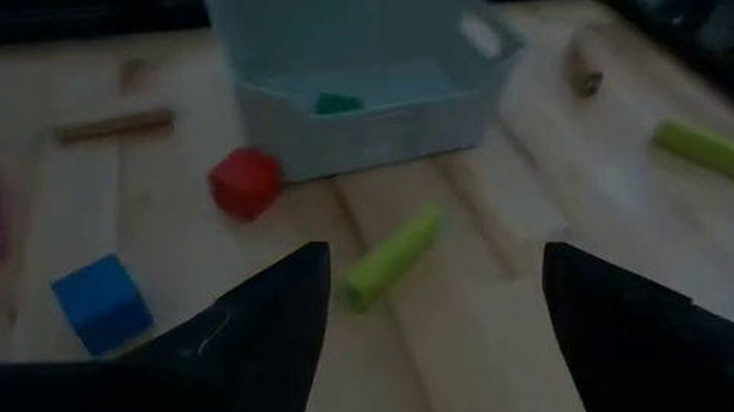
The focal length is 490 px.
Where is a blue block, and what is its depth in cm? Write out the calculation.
Location: (98, 296)
Edges: (84, 267), (122, 343)
Size in the image = √((122 - 84)² + (343 - 267)²) = 85 px
Physical size ≈ 4.1 cm
Depth = focal length × physical size / size in the image = 490 × 4.1 / 85 = 23.6 cm
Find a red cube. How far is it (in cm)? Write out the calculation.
Location: (246, 174)
Edges: (220, 207), (271, 156)
Size in the image = √((271 - 220)² + (207 - 156)²) = 72 px
Physical size ≈ 4.3 cm
Depth = focal length × physical size / size in the image = 490 × 4.3 / 72 = 29.3 cm
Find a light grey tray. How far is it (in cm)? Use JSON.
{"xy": [387, 38], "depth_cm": 42.2}
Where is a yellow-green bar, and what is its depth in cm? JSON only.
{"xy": [384, 264], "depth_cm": 26.3}
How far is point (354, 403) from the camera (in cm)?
22.9
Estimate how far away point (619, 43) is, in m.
0.52
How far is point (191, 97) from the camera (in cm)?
38.3
